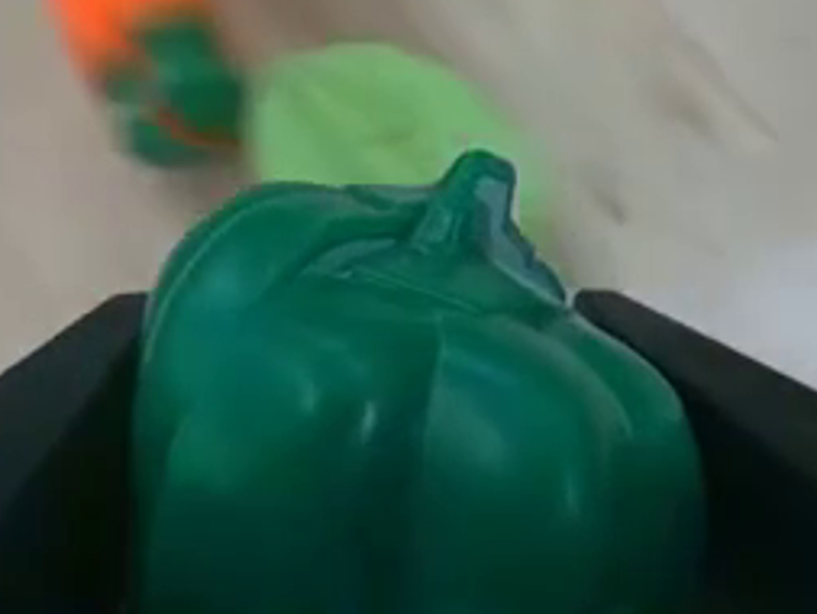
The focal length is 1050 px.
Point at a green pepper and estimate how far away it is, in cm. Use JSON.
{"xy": [424, 518], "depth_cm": 6.8}
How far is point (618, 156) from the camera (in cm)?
24.4
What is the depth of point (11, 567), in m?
0.064
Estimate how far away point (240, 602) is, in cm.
7.0
